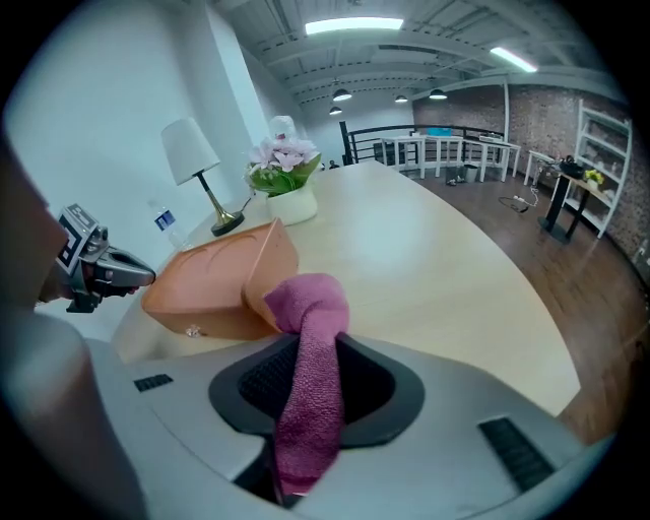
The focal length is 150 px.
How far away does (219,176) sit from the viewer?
90.0 centimetres

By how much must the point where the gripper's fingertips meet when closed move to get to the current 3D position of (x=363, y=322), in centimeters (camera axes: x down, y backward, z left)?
(1.7, -5.1, -5.2)

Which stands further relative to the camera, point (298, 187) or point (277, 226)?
point (298, 187)

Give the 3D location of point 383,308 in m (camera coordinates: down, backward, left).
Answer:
(0.057, -0.162, -0.070)

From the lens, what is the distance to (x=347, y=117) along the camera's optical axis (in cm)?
378.2

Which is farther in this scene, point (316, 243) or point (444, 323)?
point (316, 243)

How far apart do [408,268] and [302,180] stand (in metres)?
0.288

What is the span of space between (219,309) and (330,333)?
10.8 cm

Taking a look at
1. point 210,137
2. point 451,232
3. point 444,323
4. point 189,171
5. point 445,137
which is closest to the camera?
point 444,323

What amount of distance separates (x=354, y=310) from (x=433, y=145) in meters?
4.074

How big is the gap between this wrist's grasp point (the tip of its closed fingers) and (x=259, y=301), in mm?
61

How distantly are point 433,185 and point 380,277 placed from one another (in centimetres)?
279.5

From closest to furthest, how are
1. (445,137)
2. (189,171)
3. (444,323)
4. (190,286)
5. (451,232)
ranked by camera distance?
(444,323) < (190,286) < (451,232) < (189,171) < (445,137)

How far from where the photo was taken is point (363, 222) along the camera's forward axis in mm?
299

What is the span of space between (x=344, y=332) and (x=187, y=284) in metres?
0.215

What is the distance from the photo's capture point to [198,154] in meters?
0.309

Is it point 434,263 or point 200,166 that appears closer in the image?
point 434,263

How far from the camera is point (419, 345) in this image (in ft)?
0.401

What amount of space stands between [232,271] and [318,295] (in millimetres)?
115

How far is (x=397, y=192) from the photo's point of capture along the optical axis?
14.62 inches

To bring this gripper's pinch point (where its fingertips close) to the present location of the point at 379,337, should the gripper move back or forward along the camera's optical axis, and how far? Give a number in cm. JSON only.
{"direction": "forward", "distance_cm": 3.4}

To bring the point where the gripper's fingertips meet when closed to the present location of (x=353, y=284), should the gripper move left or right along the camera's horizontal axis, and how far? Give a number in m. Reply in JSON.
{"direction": "right", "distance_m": 0.049}

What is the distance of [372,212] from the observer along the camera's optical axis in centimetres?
31.9

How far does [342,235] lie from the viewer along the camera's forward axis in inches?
11.23

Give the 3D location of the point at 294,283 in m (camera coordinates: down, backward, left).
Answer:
(0.019, -0.111, 0.021)

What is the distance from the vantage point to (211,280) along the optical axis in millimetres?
160

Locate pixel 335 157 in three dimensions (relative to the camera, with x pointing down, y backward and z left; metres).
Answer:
(-3.152, -4.286, -0.431)
